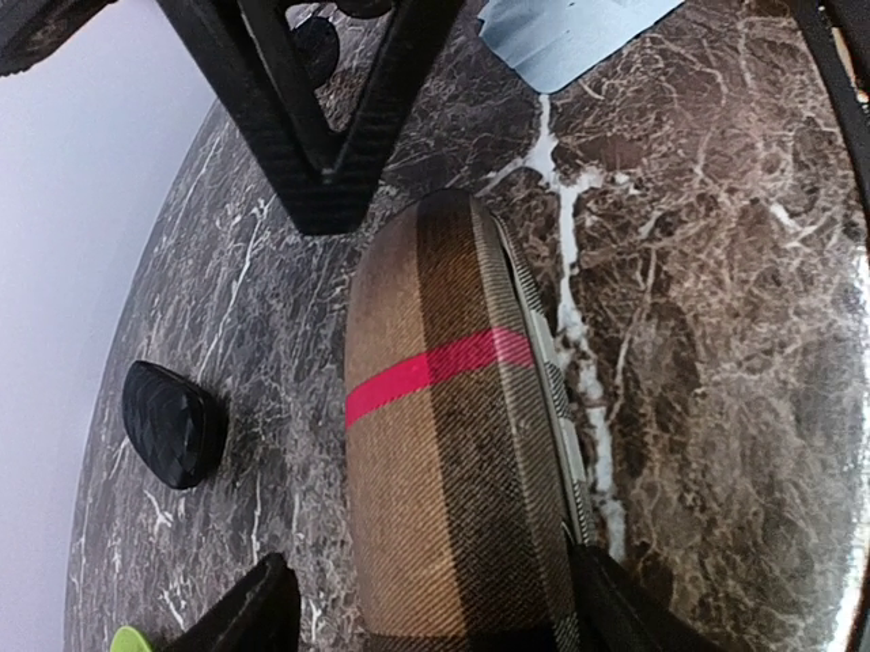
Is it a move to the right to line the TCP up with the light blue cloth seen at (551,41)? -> yes
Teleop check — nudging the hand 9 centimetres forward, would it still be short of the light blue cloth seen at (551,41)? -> yes
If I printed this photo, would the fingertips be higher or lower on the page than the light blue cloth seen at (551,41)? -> lower
